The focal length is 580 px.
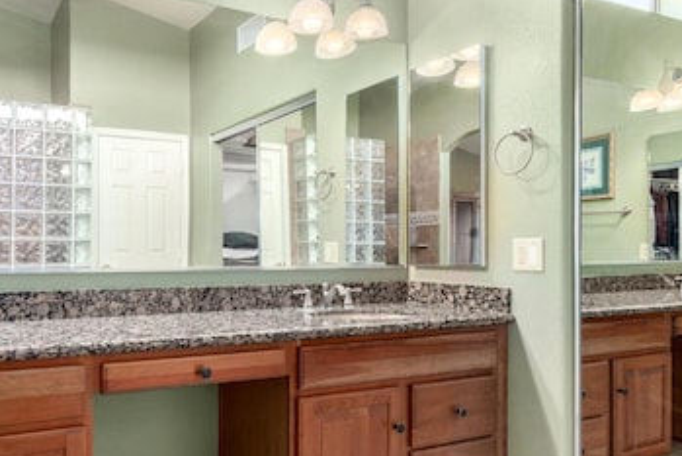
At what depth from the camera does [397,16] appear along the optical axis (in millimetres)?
2866

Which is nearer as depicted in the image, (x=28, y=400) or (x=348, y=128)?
(x=28, y=400)

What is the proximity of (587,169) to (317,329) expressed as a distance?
1149mm

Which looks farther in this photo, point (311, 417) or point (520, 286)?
point (520, 286)

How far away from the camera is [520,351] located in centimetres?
239

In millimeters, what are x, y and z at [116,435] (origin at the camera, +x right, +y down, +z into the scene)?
(-844, 781, 2081)

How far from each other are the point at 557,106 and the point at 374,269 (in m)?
1.02

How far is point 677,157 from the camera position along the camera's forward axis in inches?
84.7

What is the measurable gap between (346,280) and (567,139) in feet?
3.42

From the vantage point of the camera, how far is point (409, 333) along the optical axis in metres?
2.13

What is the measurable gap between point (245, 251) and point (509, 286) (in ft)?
3.45

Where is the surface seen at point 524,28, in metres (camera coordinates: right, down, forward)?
(0.68, -0.76, 2.39)

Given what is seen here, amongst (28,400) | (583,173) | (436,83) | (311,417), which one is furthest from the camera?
(436,83)

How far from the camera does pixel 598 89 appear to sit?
7.49ft

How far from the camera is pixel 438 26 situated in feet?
8.98

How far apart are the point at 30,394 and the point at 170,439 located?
2.99 feet

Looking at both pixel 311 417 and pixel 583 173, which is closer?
pixel 311 417

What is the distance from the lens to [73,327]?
174cm

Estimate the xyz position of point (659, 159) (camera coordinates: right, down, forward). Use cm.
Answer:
(104, -23, 219)

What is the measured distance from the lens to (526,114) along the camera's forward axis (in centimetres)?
239

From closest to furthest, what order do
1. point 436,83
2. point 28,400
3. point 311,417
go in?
1. point 28,400
2. point 311,417
3. point 436,83

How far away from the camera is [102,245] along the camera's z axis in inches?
80.5

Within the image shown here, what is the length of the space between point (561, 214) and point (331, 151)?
0.99 meters
